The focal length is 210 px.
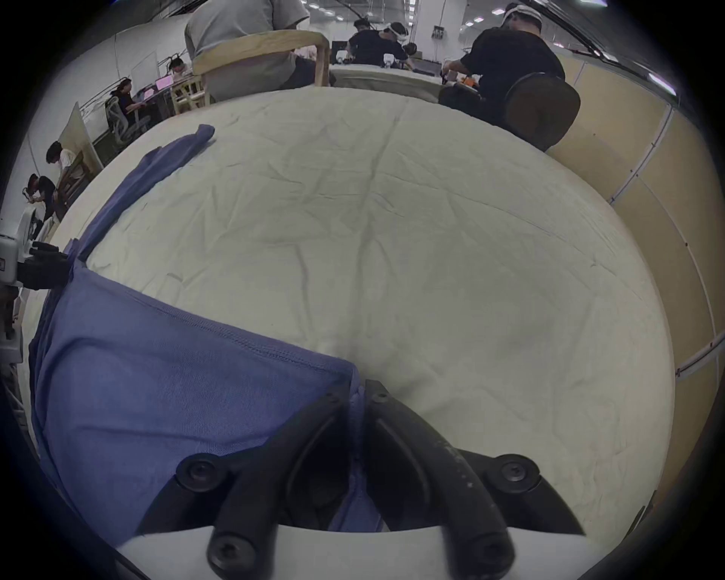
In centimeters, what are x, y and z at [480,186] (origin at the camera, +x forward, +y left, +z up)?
(19.7, -13.1, 11.5)

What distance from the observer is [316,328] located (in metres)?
0.11

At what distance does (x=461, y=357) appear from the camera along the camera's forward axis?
0.354 feet

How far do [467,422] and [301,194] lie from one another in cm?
19.5

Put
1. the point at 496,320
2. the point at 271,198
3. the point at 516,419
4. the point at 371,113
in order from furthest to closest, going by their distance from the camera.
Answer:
the point at 371,113 → the point at 271,198 → the point at 496,320 → the point at 516,419

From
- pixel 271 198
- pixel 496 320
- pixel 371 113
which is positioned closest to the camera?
pixel 496 320

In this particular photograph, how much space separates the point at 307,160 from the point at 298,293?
0.15 meters

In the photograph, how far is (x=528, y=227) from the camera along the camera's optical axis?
0.17 metres

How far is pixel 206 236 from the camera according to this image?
134 millimetres

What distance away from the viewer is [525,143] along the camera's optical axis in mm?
397

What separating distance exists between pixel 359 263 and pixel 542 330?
0.463 feet

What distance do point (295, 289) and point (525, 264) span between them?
180mm

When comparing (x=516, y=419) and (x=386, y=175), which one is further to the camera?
(x=386, y=175)

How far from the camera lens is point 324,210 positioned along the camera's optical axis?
15.2cm

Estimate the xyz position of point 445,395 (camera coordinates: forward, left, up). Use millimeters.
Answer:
(98, -43, -54)

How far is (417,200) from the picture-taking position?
6.60 inches

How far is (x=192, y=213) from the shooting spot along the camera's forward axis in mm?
146

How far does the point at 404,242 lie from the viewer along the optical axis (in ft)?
0.47

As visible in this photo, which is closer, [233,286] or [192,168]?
[233,286]

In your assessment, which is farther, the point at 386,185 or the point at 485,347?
the point at 386,185

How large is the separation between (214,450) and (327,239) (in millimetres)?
145

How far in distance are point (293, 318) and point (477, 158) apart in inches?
12.32

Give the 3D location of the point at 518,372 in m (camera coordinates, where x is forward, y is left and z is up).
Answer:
(0.104, -0.097, -0.051)
